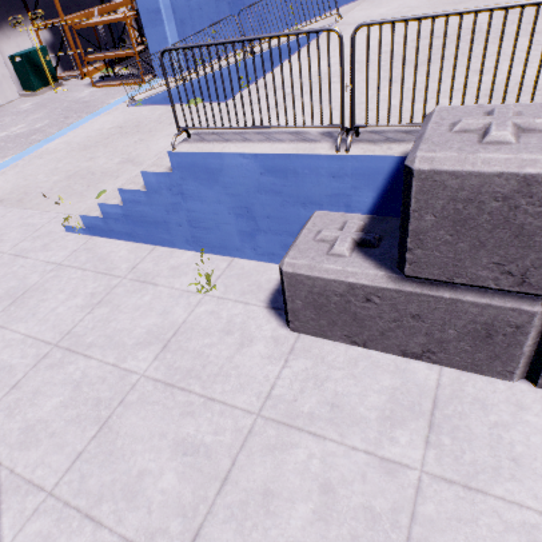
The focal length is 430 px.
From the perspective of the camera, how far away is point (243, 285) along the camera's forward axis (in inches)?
195

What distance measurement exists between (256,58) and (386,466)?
9858mm

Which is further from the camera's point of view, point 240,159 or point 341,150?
point 240,159

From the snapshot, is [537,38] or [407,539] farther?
[537,38]

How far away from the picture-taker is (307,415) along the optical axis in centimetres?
351

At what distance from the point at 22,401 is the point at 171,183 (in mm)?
2897

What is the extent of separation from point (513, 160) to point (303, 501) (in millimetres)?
2529

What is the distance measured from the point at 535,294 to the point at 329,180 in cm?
199

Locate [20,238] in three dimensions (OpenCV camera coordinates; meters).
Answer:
(-4.16, -0.54, 6.63)

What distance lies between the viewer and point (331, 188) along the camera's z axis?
432 cm

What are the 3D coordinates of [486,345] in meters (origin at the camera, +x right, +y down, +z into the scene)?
(1.62, 0.57, 3.48)

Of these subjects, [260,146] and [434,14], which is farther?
[260,146]

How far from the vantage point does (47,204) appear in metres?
7.79

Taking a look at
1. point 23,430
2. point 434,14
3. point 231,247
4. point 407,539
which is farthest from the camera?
point 231,247

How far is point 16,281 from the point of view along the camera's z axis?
563 cm

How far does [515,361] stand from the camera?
3.46 metres

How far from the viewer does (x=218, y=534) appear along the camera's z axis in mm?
2828

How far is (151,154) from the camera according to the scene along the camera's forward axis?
915cm

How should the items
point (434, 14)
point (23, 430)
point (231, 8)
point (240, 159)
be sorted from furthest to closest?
1. point (231, 8)
2. point (240, 159)
3. point (23, 430)
4. point (434, 14)

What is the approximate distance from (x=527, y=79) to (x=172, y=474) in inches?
206

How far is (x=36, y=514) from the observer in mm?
3012

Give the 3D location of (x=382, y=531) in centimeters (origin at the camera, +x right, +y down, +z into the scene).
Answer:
(69, 167, 279)

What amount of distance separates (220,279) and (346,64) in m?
3.86
